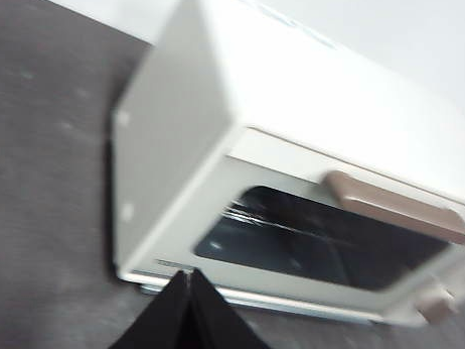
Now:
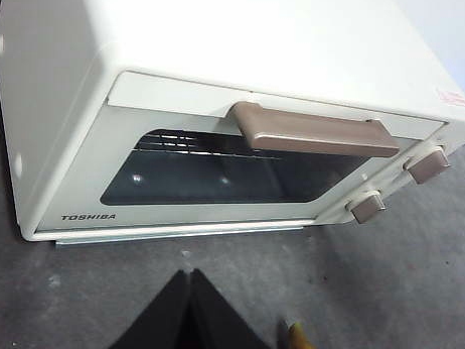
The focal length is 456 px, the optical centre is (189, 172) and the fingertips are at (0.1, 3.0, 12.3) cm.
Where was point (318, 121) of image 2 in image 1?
[402, 199]
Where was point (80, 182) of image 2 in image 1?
[182, 227]
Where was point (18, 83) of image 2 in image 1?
[137, 146]
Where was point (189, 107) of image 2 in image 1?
[292, 169]
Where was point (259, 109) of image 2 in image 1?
[351, 179]
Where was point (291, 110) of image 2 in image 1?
[378, 185]
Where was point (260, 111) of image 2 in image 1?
[351, 180]
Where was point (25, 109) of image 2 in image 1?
[142, 165]
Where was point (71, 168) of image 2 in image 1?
[181, 212]
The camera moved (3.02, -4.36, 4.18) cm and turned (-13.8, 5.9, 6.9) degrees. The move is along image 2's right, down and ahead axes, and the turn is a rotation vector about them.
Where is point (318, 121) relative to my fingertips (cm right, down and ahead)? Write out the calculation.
Match in image 1: (402, 199)
Lens distortion: small
Corrected for the turn = (402, 199) rotated by (13.8, -5.9, -6.9) degrees = (346, 67)
Parallax in y = 67 − 121 = -54 px
Pixels from centre = 67 − 172 = -105 px
Depth = (focal length × move down − pixels from centre × move ahead) ÷ parallax = (456 × (-4.36) − (-105) × 4.18) ÷ (-54) = (-1988.16 − (-438.9)) ÷ (-54) = -1549.26 ÷ (-54) = 28.7 cm
Right of the camera = (x − centre x) × depth ÷ focal length = (318 − 189) × 28.7 ÷ 456 = 8.1 cm
Down from the camera = (y − centre y) × depth ÷ focal length = (121 − 172) × 28.7 ÷ 456 = -3.2 cm
Offset = (right, down, depth) − fingertips = (8.1, -3.2, 28.7) − (0.1, 3.0, 12.3) = (8.0, -6.2, 16.4) cm
Is that point where the fingertips would close? no
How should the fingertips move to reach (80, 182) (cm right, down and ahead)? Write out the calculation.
Match in image 1: (182, 227)
Lens distortion: small
Corrected for the turn = (182, 227) rotated by (13.8, -5.9, -6.9) degrees = (135, 120)
Parallax in y = 120 − 182 = -62 px
Pixels from centre = 120 − 172 = -52 px
Depth = (focal length × move down − pixels from centre × move ahead) ÷ parallax = (456 × (-4.36) − (-52) × 4.18) ÷ (-62) = (-1988.16 − (-217.36)) ÷ (-62) = -1770.8 ÷ (-62) = 28.6 cm
Right of the camera = (x − centre x) × depth ÷ focal length = (80 − 189) × 28.6 ÷ 456 = -6.8 cm
Down from the camera = (y − centre y) × depth ÷ focal length = (182 − 172) × 28.6 ÷ 456 = 0.6 cm
Offset = (right, down, depth) − fingertips = (-6.8, 0.6, 28.6) − (0.1, 3.0, 12.3) = (-6.9, -2.4, 16.3) cm
Is that point where the fingertips would close? no
